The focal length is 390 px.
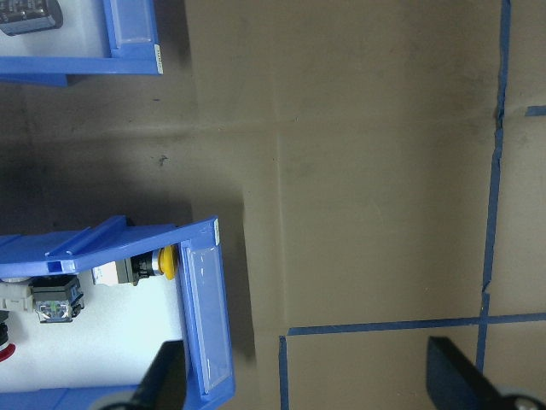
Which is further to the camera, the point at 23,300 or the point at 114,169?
the point at 114,169

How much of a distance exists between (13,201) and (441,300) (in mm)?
489

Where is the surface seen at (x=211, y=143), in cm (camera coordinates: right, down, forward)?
(-6.8, -6.3, 41.1)

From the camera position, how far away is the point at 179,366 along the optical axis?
13.8 cm

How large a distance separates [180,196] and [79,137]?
0.12m

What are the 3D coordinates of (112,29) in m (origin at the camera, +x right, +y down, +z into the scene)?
(-0.136, -0.144, 0.325)

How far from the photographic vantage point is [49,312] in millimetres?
380

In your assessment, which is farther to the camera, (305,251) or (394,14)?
(305,251)

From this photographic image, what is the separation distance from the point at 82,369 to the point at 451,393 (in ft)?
1.48

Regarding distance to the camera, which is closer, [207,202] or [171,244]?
[171,244]

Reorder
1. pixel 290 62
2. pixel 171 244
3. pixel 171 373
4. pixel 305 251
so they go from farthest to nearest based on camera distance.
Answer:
pixel 305 251 > pixel 290 62 > pixel 171 244 > pixel 171 373

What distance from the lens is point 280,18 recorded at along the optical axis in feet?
1.26

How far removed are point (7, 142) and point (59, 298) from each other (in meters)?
0.17

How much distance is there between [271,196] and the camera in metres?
0.43

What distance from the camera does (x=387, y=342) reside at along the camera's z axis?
0.47m

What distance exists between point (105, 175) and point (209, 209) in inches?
4.51

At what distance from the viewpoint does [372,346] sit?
1.544ft

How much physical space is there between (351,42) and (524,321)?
1.245 ft

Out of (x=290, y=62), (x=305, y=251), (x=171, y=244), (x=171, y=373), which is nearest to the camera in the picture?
(x=171, y=373)

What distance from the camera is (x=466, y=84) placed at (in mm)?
401

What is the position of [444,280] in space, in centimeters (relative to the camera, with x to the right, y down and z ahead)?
(19.3, 8.7, 45.2)

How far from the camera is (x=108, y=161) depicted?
41.4cm

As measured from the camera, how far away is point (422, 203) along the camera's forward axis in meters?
0.43
